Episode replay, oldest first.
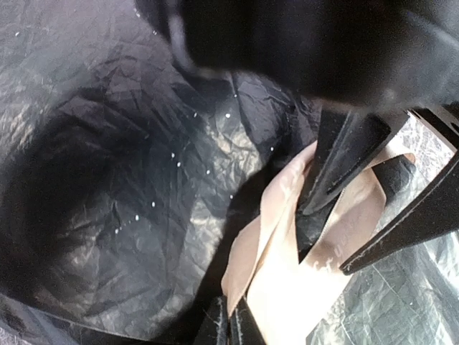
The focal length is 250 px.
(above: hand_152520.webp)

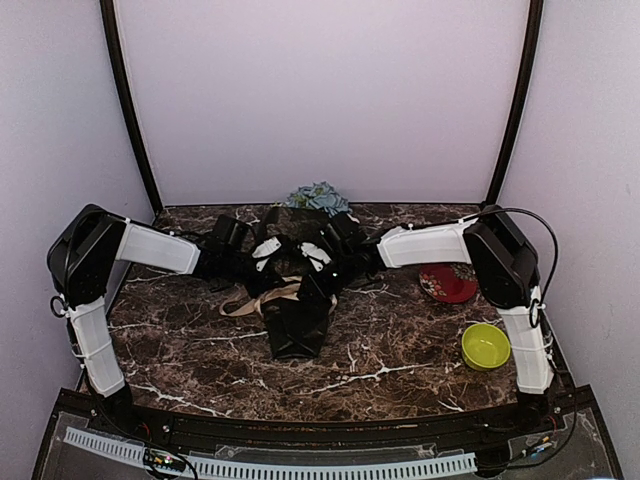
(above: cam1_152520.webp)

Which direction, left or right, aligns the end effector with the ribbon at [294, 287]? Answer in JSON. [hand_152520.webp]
{"answer": "right"}
